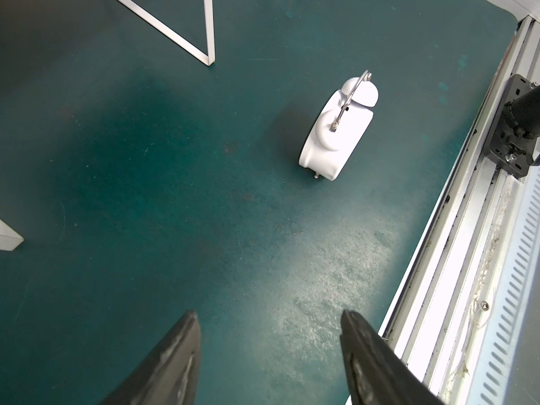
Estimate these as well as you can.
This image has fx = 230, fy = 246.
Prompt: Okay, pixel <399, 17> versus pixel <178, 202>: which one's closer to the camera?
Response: pixel <178, 202>

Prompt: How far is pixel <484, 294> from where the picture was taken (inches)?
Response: about 10.9 inches

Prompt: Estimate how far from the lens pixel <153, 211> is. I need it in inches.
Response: about 9.7 inches

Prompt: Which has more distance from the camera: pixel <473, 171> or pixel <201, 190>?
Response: pixel <473, 171>

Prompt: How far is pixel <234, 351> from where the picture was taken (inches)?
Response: about 8.9 inches

